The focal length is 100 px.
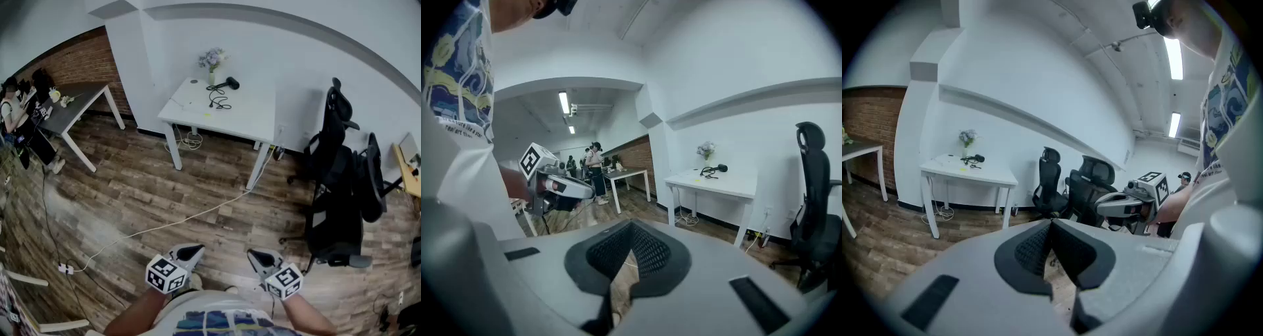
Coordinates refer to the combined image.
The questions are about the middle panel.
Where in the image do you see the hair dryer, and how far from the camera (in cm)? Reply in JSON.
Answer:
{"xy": [720, 167], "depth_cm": 95.4}

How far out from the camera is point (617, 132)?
11.128ft

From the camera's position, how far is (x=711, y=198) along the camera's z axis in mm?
1174

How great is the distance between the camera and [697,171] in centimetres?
115.4

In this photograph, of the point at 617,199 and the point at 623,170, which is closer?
the point at 617,199

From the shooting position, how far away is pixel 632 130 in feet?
8.200

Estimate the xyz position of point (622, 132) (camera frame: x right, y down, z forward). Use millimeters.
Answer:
(-286, -1061, 3078)

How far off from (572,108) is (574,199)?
148.36 inches

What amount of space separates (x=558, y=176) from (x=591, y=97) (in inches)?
155.78

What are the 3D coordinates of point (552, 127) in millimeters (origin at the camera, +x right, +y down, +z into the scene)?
(-4024, -2071, 4393)

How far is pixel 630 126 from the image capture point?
260.6 centimetres

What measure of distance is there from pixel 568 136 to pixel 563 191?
20.763 feet

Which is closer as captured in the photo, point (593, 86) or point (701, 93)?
point (701, 93)

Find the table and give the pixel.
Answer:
(738, 188)

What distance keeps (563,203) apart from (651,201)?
226.6 cm

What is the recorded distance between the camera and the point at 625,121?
275.8 cm

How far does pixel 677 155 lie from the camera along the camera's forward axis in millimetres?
1607

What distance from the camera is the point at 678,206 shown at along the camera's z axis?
5.495 ft

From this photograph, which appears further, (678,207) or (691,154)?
(678,207)
